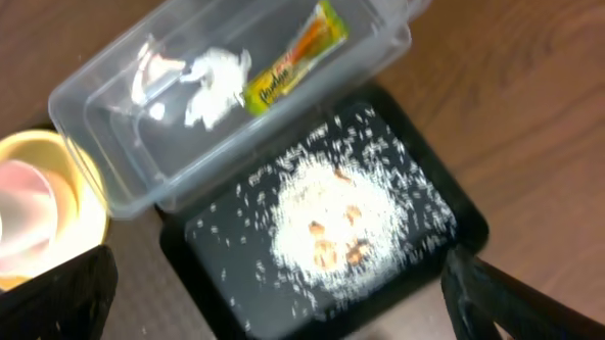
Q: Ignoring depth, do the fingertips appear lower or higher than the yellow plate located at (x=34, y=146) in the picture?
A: lower
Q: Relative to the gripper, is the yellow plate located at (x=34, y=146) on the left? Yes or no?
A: yes
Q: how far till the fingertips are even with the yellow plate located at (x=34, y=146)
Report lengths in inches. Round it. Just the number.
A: 11
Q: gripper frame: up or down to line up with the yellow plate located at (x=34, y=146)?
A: down
